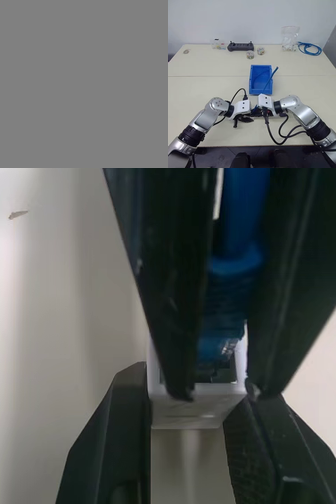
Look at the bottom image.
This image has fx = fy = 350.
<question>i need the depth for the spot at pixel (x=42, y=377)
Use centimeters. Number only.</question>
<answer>10.2</answer>
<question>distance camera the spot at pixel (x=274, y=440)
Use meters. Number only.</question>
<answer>0.064</answer>
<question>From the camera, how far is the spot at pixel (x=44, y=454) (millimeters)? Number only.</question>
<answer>95</answer>
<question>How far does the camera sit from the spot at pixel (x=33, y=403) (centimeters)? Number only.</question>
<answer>9.9</answer>
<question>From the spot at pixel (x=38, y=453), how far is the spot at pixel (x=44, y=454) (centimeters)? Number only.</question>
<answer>0.2</answer>
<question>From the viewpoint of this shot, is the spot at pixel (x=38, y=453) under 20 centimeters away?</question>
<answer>Yes</answer>
